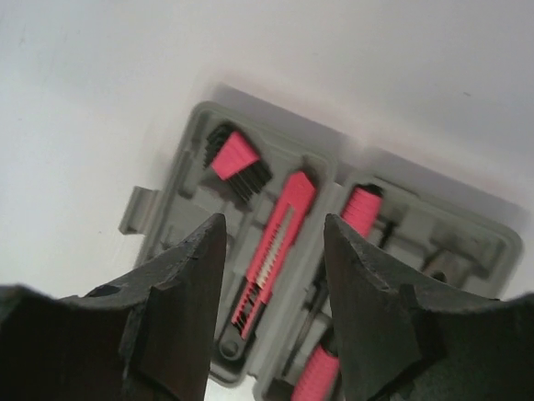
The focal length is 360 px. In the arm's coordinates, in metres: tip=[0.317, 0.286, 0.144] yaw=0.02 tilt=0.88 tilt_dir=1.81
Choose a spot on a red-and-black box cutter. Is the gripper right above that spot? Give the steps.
Red-and-black box cutter: pixel (289, 203)
Spot straight below the gripper: (315, 195)
Error right in the image ≈ -0.020 m
Error up in the image ≈ -0.007 m
Image right, in the arm's axes = (cos(yaw), sin(yaw)) = (cos(0.02), sin(0.02)) = (1.000, 0.020)
Image up, in the arm's axes = (-sin(yaw), cos(yaw)) = (-0.020, 1.000)
Move = error right * image right + error up * image up = -0.020 * (1.000, 0.020) + (-0.007) * (-0.020, 1.000) = (-0.020, -0.007) m
Goal = tip + move = (0.317, 0.286) + (-0.020, -0.007) = (0.297, 0.279) m
Distance to move = sqrt((-0.020)^2 + (-0.007)^2) = 0.021 m
Lined up (within 0.02 m)? 0.021 >= 0.02, so no
